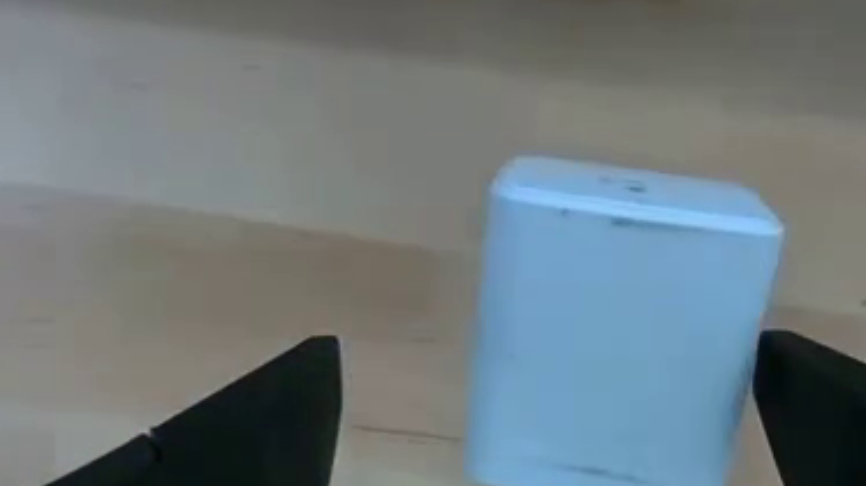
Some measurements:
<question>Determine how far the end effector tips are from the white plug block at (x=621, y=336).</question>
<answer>I estimate 12mm.</answer>
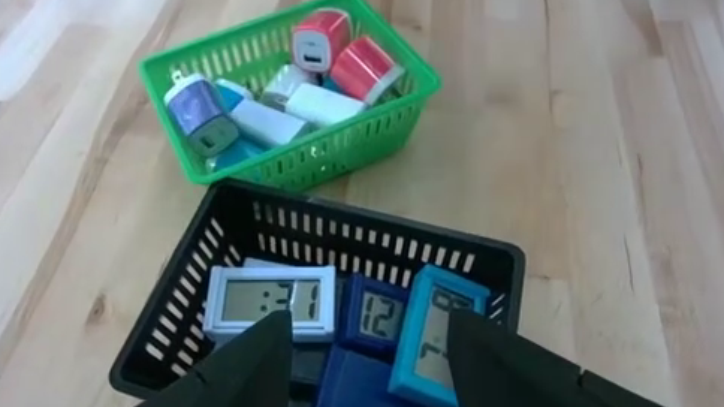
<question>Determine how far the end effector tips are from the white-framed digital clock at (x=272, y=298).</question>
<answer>I estimate 133mm.</answer>
